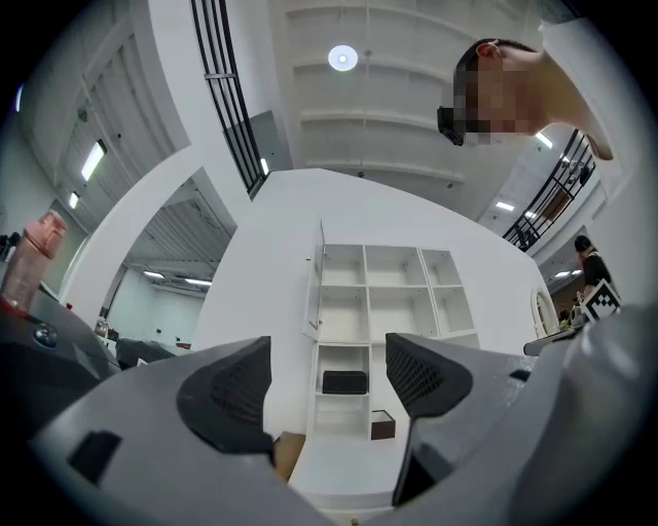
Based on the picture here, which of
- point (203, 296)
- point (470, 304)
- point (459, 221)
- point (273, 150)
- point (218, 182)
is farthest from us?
point (273, 150)

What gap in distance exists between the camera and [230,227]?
63.77 inches

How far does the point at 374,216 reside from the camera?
160.0 cm

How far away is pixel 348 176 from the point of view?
213.4cm

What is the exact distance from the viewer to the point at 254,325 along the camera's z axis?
1.00 metres

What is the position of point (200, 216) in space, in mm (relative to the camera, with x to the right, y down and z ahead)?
(-1791, -628, 1732)

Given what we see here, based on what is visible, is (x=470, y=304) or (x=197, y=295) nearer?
(x=470, y=304)

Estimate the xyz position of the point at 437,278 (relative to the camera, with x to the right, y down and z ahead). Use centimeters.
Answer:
(90.1, 14.7, 116.0)

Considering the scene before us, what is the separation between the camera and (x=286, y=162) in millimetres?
3408

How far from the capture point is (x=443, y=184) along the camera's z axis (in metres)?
4.29

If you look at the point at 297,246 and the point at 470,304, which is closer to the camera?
the point at 470,304

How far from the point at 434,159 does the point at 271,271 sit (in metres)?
5.56

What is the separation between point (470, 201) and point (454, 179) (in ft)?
3.31

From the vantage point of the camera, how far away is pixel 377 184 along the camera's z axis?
1.99 meters

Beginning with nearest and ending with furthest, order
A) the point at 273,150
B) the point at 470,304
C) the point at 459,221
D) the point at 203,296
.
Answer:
the point at 470,304, the point at 459,221, the point at 203,296, the point at 273,150

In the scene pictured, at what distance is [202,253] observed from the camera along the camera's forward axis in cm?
250.0

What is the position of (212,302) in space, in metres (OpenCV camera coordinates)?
(-1.006, 0.349, 1.110)

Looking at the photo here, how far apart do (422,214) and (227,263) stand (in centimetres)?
215.9

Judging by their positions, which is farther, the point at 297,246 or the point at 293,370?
the point at 297,246

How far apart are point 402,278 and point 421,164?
4880 millimetres

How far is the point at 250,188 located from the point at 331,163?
3325mm

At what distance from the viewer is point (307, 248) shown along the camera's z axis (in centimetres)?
137.2

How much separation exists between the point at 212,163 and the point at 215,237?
1402mm
